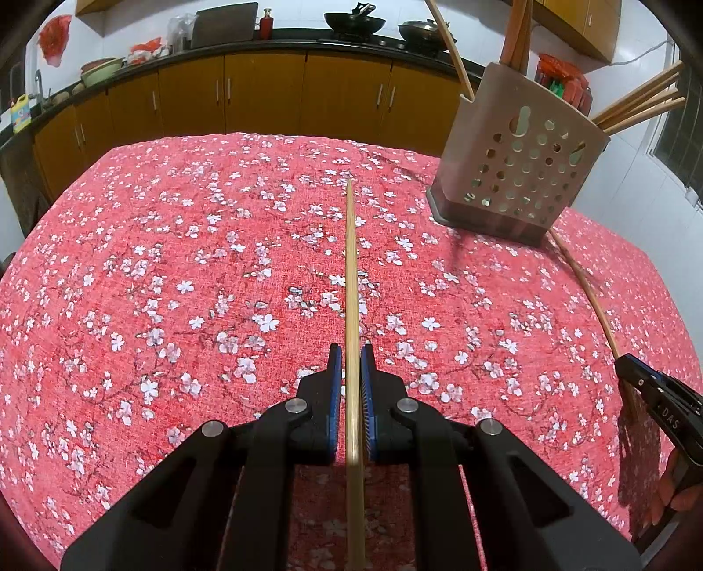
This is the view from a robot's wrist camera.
For the point at (491, 399) versus the floral table near (176, 264), closer to the camera is the point at (491, 399).
The distance from the camera to the point at (180, 327) is 123 millimeters.
In this photo, of the point at (159, 171) and the point at (352, 147), the more distant one is the point at (352, 147).
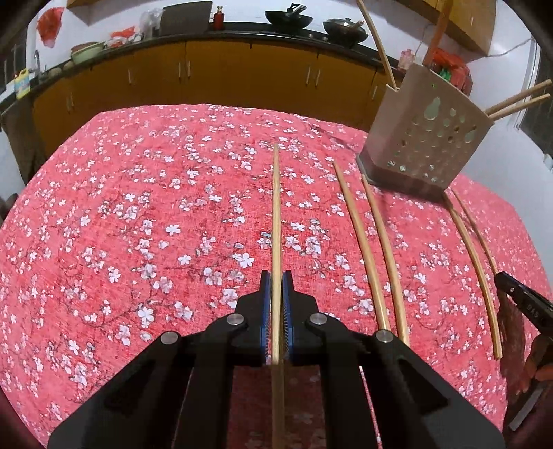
The distance from the camera to the counter near (138, 207) is 147 millimeters.
In this photo, of the point at (101, 220) and the point at (226, 91), the more distant one is the point at (226, 91).
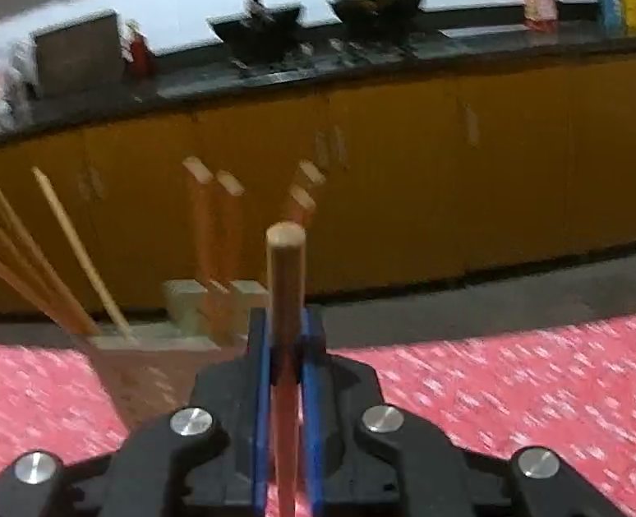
The distance from the camera to the holder near (156, 362) is 312 millimeters.
In this photo, of the point at (211, 1) and the point at (494, 140), the more distant one is the point at (211, 1).
